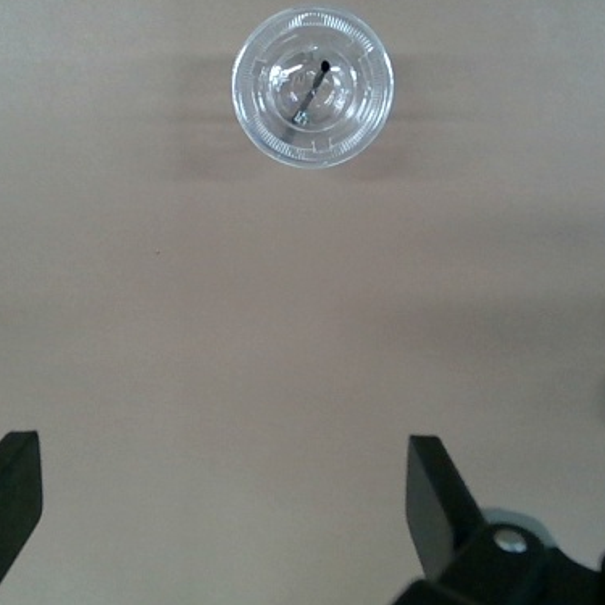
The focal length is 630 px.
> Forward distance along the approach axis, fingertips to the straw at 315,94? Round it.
24 cm
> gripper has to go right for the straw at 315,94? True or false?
true
